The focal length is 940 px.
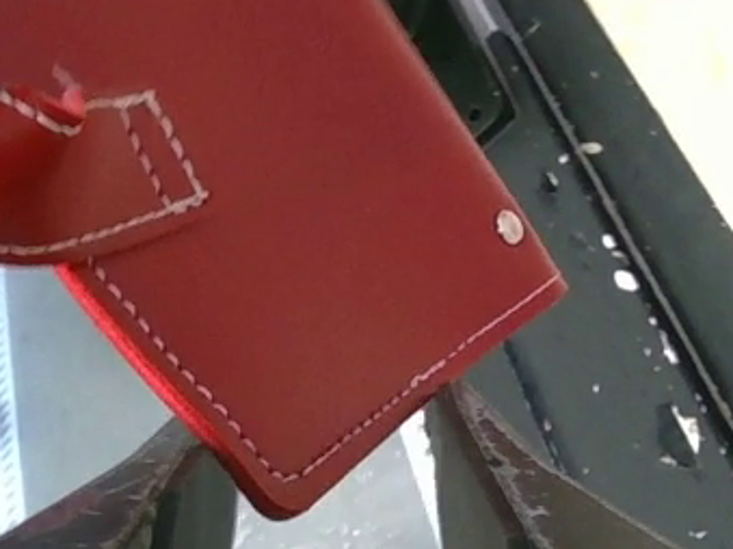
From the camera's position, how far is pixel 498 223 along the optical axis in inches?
5.65

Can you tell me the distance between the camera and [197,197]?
120 millimetres

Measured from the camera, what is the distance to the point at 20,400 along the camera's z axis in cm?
69.2

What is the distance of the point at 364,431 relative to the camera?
0.12 meters

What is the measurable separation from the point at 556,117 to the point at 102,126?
0.33 metres

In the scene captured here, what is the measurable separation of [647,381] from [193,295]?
26.2cm

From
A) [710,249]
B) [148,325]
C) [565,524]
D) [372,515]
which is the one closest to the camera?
[565,524]

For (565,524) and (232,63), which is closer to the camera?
(565,524)

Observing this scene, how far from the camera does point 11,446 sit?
2.237ft

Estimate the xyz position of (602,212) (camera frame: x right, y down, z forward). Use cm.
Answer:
(9.5, -2.5, 37.8)

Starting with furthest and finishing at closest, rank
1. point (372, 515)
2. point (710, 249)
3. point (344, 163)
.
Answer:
point (372, 515) > point (710, 249) > point (344, 163)

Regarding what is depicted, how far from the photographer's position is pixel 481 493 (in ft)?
0.32

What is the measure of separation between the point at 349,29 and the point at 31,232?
5.9 centimetres

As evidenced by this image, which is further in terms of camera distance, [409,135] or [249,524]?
[249,524]

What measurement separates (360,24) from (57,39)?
0.153ft

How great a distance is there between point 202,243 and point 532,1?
36.3 centimetres

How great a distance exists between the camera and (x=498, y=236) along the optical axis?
14.3 centimetres

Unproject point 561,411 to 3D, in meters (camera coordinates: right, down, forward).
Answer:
(0.076, 0.054, 0.366)

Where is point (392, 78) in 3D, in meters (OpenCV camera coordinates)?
(0.004, -0.030, 0.141)

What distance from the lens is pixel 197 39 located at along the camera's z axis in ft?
0.41

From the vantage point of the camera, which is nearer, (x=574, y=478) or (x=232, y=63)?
(x=232, y=63)

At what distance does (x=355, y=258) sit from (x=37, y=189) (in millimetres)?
44

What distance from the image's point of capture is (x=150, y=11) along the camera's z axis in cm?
12.4
